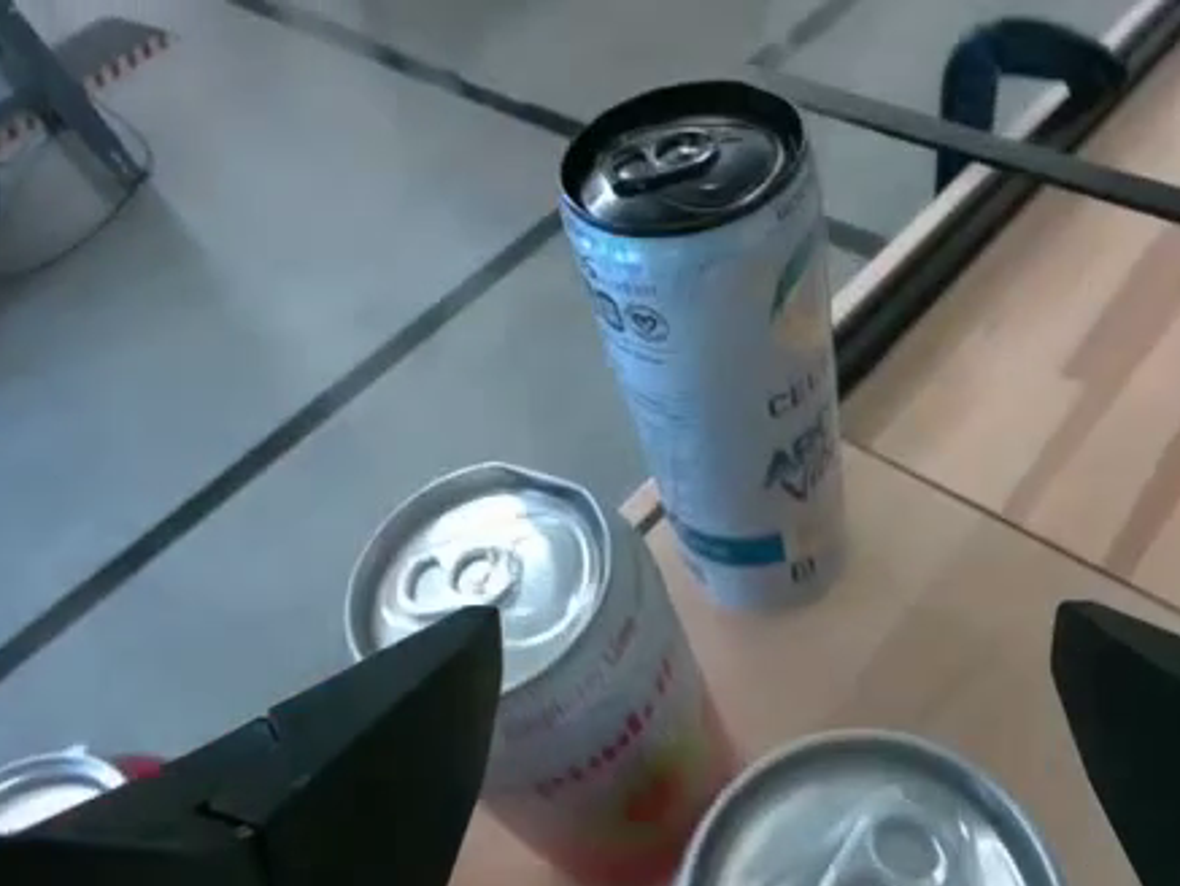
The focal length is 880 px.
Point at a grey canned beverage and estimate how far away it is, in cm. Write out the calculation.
Pixel: (870, 863)
Opposite edges: (689, 852), (1049, 852)
Apparent size = 1049 - 689 = 360 px
Real size ≈ 5.2 cm
Depth = focal length × real size / apparent size = 880 × 5.2 / 360 = 12.7 cm
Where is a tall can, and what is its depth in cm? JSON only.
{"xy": [689, 185], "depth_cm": 17.8}
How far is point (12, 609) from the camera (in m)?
1.566
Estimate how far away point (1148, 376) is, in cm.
38.0
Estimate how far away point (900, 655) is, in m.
0.274
